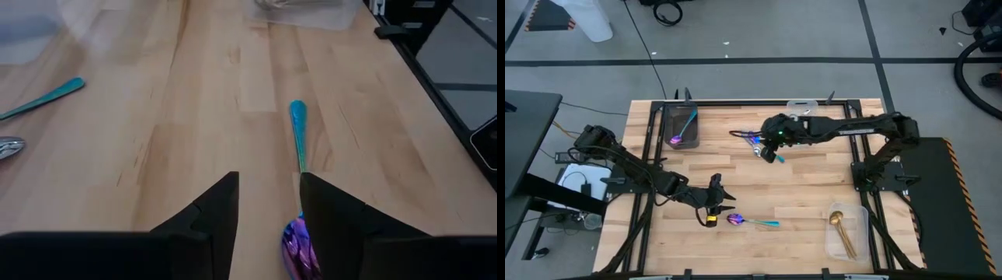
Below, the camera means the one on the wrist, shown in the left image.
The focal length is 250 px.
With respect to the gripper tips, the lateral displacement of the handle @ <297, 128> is 0.041 meters right.
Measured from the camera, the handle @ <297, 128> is 0.274 meters away.
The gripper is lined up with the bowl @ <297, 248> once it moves 0.023 meters right and 0.076 meters down.
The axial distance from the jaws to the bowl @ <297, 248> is 0.044 meters.
